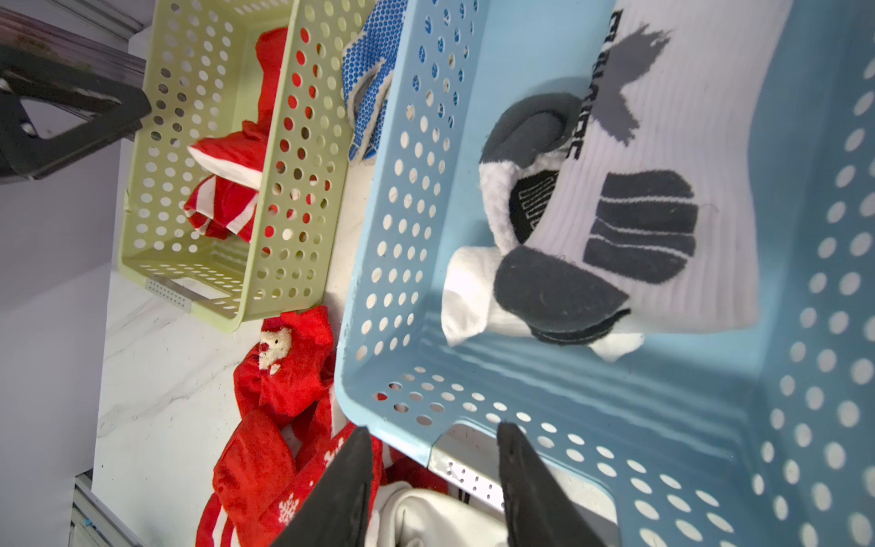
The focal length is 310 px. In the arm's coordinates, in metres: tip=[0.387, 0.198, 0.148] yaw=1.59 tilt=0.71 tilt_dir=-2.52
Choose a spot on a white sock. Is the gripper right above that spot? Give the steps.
White sock: pixel (648, 217)
Spot straight below the gripper: (515, 366)
Error right in the picture ≈ 0.071 m
Error up in the picture ≈ 0.078 m
Picture right, in the arm's axes = (cos(yaw), sin(yaw)) = (cos(1.59), sin(1.59)) = (-0.019, 1.000)
Picture up, in the arm's axes = (-sin(yaw), cos(yaw)) = (-1.000, -0.019)
Move = error right × picture right + error up × picture up = 0.071 × (-0.019, 1.000) + 0.078 × (-1.000, -0.019) = (-0.079, 0.070) m
Target = tip + move = (0.387, 0.198) + (-0.079, 0.070) = (0.308, 0.268) m
Length of the move = √((-0.079)² + 0.070²) = 0.106 m
Lined up (within 0.02 m)? 0.106 ≥ 0.02, so no
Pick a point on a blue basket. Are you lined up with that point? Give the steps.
Blue basket: pixel (721, 431)
Spot straight below the gripper: (515, 366)
Error right in the picture ≈ 0.107 m
Error up in the picture ≈ -0.022 m
Picture right, in the arm's axes = (cos(yaw), sin(yaw)) = (cos(1.59), sin(1.59)) = (-0.019, 1.000)
Picture up, in the arm's axes = (-sin(yaw), cos(yaw)) = (-1.000, -0.019)
Move = error right × picture right + error up × picture up = 0.107 × (-0.019, 1.000) + (-0.022) × (-1.000, -0.019) = (0.020, 0.107) m
Target = tip + move = (0.387, 0.198) + (0.020, 0.107) = (0.407, 0.305) m
Length of the move = √(0.020² + 0.107²) = 0.109 m
Lined up (within 0.02 m)? 0.109 ≥ 0.02, so no
